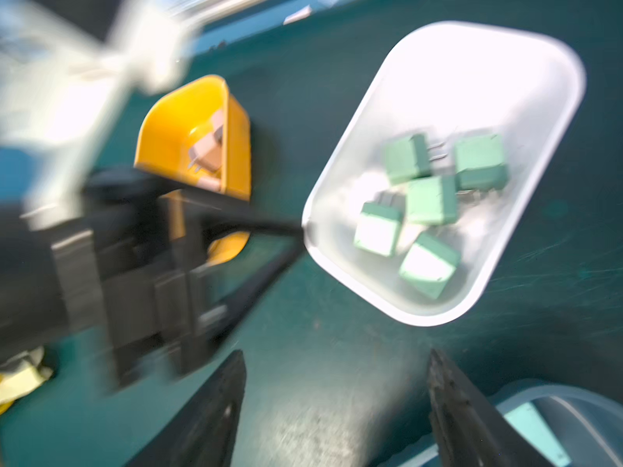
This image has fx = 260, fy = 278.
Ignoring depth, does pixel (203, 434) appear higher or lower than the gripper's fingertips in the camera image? In the camera image, pixel (203, 434) appears lower than the gripper's fingertips.
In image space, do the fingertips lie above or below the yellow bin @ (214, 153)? In the photo, the fingertips are below the yellow bin @ (214, 153).
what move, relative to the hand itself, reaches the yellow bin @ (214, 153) Shift 17.1 cm to the left, 0.4 cm up and 31.1 cm forward.
